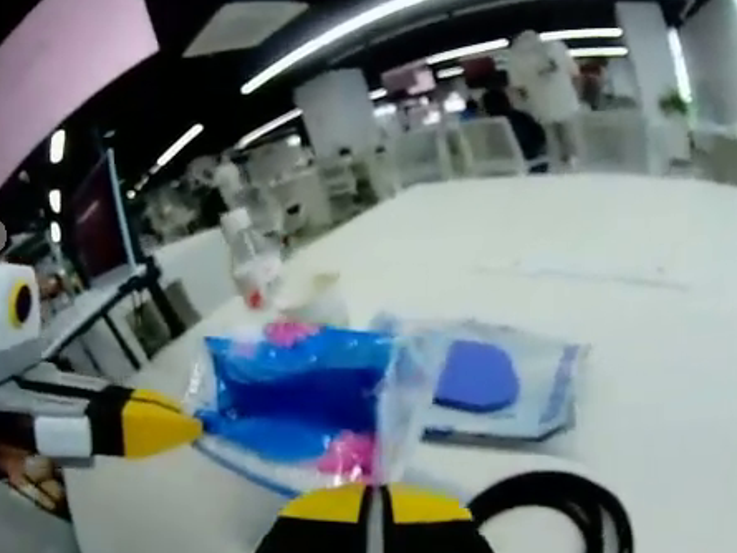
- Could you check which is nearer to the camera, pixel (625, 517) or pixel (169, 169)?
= pixel (625, 517)
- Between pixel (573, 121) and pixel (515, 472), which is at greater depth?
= pixel (573, 121)
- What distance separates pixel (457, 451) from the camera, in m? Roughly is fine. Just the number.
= 0.2
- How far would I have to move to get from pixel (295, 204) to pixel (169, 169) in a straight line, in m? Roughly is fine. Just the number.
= 2.8
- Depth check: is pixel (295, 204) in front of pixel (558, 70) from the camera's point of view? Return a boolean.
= False
